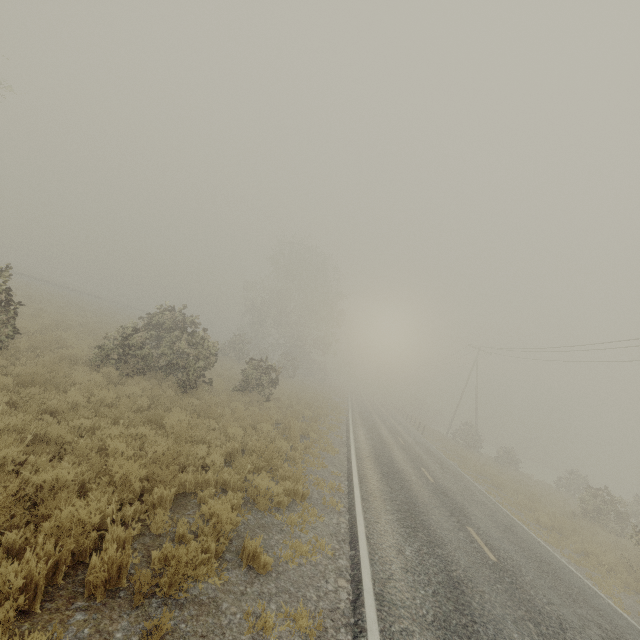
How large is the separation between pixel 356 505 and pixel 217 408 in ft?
22.8

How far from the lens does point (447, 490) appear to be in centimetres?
1344

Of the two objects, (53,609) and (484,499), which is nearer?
(53,609)

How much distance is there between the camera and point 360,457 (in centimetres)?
1388

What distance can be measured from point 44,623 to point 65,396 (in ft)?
21.4

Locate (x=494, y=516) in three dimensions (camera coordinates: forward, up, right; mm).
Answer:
(12391, -7609, 6757)

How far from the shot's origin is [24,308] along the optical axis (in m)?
17.5

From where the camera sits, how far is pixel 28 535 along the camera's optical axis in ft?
13.3

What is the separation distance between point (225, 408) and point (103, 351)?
528 cm

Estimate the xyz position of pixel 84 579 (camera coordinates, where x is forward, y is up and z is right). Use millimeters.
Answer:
(4004, -3247, -2947)

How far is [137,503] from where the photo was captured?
560 centimetres

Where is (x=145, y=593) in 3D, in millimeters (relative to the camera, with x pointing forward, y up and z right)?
(4016, -3432, -2190)

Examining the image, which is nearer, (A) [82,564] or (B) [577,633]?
(A) [82,564]

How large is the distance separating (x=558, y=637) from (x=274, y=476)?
6.59 m

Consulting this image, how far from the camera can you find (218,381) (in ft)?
58.8

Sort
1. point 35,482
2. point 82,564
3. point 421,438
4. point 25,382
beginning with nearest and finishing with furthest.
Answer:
point 82,564
point 35,482
point 25,382
point 421,438

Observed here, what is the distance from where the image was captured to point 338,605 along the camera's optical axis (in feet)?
16.4

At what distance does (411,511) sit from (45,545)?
29.0 feet

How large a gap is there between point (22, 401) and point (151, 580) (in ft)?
19.4

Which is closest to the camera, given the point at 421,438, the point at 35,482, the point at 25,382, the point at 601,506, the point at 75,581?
the point at 75,581

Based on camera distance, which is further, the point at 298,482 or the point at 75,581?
the point at 298,482

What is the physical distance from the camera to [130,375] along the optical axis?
13383 millimetres

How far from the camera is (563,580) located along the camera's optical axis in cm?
875
